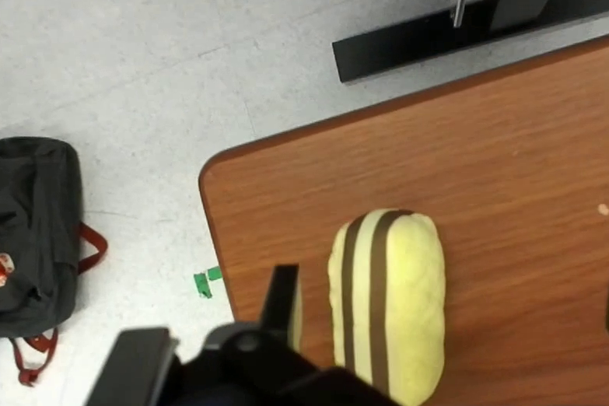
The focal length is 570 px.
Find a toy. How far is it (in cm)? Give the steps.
Position in the image: (394, 300)
Edge pixels: (331, 309), (444, 309)
Apparent size = 444 - 331 = 113 px
Physical size: about 5.0 cm
Depth = focal length * physical size / apparent size = 570 * 5.0 / 113 = 25.2 cm
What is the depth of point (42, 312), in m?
1.004
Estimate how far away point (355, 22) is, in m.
0.963
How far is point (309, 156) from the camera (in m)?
0.278
